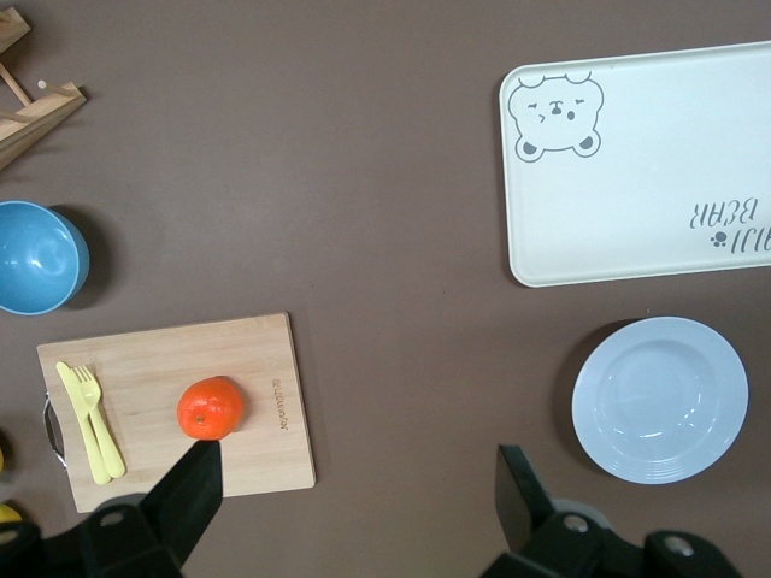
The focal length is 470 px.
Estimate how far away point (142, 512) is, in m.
0.11
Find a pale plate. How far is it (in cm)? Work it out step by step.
Location: (663, 394)
Opposite edges: (572, 400), (747, 400)
Size in the image = 747 - 572 = 175 px
Physical size ≈ 22.2 cm
Depth = focal length · physical size / size in the image = 470 · 22.2 / 175 = 59.6 cm
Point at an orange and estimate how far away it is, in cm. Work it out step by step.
Location: (210, 408)
Opposite edges: (196, 382), (223, 436)
Size in the image = √((223 - 196)² + (436 - 382)²) = 60 px
Physical size ≈ 7.3 cm
Depth = focal length · physical size / size in the image = 470 · 7.3 / 60 = 57.2 cm
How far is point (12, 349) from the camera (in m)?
0.62
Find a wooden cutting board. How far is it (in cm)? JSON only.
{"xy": [142, 367], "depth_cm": 60.4}
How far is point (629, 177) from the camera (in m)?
0.58
